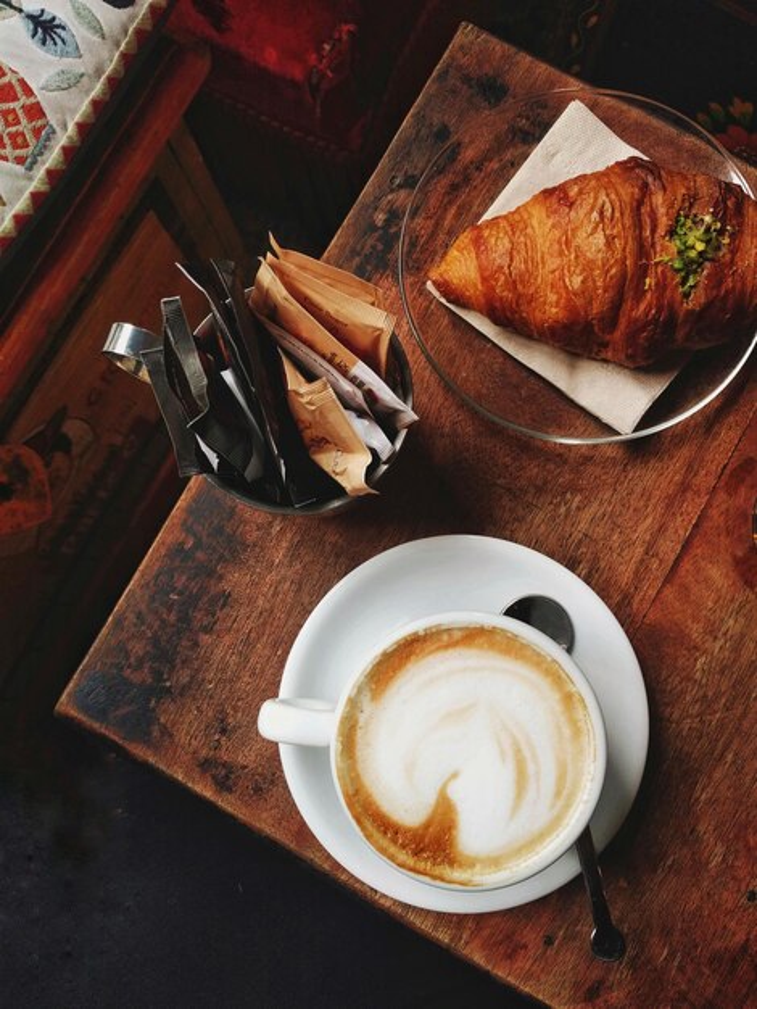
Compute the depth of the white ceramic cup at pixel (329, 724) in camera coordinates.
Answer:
22.9 inches
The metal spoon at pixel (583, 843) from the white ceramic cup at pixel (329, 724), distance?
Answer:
4.4 inches
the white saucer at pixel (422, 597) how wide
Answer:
6.0 inches
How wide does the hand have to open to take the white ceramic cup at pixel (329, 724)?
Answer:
4.0 inches
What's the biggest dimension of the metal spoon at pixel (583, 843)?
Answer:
5.8 inches
